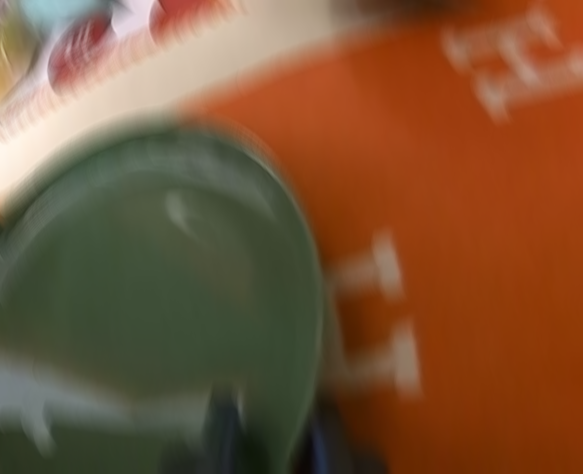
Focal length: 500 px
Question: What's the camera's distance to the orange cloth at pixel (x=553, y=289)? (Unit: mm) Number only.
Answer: 118

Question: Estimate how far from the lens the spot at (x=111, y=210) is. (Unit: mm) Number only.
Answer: 189

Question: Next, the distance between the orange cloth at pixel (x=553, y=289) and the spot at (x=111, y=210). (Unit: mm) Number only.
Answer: 159

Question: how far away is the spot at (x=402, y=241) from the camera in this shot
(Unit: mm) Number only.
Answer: 143

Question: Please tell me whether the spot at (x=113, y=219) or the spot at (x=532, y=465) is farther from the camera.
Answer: spot at (x=113, y=219)

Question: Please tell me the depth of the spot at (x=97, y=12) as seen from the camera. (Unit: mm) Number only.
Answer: 303

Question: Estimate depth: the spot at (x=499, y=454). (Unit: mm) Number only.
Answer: 104

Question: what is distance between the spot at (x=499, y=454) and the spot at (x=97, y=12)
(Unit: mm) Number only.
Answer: 342

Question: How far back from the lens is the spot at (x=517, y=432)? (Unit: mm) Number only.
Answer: 105

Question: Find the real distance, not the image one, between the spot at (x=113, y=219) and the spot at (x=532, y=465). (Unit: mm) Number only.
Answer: 166

